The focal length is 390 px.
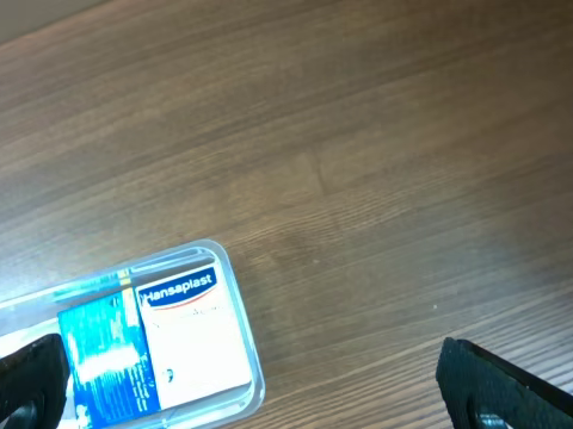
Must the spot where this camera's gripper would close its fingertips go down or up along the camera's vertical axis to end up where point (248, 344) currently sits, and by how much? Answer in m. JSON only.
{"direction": "down", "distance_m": 0.082}

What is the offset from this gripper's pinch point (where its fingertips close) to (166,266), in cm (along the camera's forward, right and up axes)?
(24.3, -10.0, -1.2)

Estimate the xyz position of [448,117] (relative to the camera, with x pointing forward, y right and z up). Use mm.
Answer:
(420, 171, 103)

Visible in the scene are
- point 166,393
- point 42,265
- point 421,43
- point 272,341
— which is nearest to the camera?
point 166,393

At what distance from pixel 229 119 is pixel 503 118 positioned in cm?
29.1

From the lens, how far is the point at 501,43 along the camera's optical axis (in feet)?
1.44

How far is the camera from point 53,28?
468 millimetres

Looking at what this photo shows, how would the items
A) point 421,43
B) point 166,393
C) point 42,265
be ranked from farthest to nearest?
1. point 421,43
2. point 42,265
3. point 166,393

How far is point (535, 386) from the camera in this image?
0.230 ft

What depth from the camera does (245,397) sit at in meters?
0.34

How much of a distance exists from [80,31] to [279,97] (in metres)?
0.27

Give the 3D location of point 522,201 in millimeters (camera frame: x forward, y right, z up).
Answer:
(397, 233, 13)

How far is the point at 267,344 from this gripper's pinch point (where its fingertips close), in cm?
29.2

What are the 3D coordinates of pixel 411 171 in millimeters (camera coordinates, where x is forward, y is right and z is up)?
(408, 128, 45)

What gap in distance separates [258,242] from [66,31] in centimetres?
36.6

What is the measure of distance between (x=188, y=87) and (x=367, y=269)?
0.28 metres

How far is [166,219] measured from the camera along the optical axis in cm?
40.4

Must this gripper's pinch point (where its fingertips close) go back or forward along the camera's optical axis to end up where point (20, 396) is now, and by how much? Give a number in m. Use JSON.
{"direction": "back", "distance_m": 0.022}

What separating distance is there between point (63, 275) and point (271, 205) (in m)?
0.23

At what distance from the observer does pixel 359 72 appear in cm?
43.7

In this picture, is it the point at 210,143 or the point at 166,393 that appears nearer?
the point at 166,393

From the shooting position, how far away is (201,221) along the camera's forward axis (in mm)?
403

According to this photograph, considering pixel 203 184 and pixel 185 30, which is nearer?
pixel 203 184

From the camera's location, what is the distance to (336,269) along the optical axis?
1.268 ft

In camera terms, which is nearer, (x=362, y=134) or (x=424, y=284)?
(x=424, y=284)

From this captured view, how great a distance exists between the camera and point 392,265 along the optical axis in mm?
386

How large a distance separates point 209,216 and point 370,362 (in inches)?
8.39
